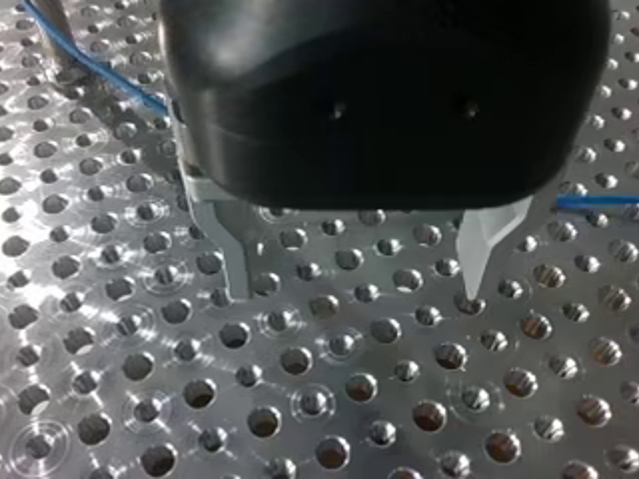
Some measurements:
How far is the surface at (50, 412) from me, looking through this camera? 16 cm
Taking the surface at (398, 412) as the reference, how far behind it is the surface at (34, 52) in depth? 10 cm
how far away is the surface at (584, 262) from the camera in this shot 20 cm
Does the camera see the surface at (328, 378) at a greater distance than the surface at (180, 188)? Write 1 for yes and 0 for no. 0
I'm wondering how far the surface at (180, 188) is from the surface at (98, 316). 6 cm
